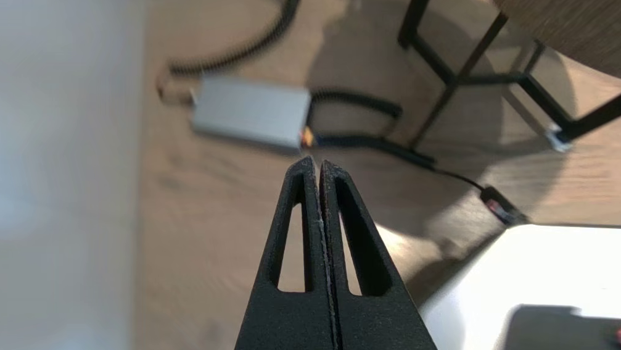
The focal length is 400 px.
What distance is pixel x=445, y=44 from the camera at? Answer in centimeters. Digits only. 85.5
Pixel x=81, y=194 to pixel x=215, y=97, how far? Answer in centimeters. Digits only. 29.4
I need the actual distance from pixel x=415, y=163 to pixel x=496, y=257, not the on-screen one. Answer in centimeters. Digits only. 30.2
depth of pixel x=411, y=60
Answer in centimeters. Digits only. 83.4
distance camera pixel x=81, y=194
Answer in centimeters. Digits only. 55.5
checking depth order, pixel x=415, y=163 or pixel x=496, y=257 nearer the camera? pixel x=496, y=257
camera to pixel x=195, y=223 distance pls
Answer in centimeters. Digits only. 75.2
